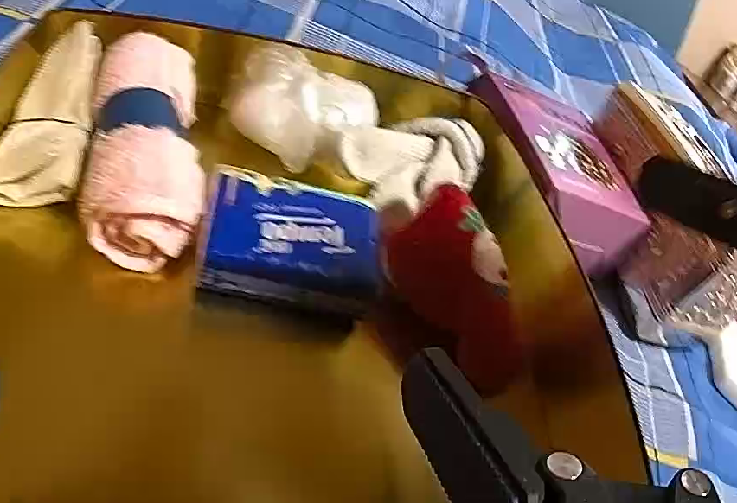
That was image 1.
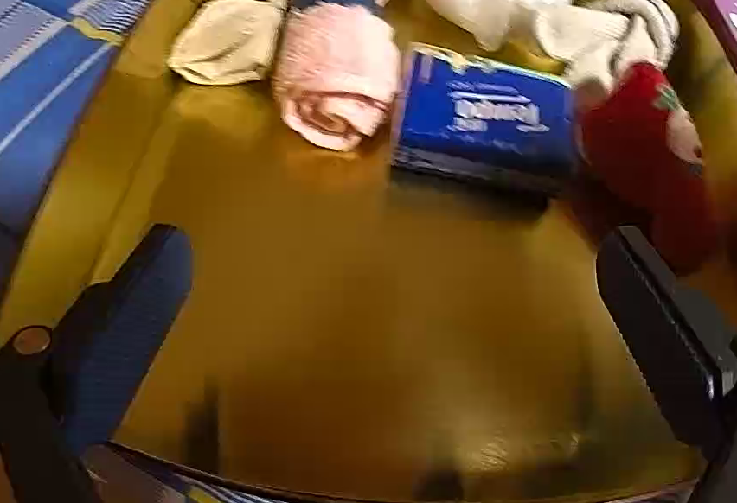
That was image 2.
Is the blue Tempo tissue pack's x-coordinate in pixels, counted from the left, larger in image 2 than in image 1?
yes

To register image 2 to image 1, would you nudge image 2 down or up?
down

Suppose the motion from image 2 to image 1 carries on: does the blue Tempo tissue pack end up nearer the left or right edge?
left

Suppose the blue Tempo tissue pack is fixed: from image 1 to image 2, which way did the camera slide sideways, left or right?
left

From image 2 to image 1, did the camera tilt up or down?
up

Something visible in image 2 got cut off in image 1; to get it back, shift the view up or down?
down

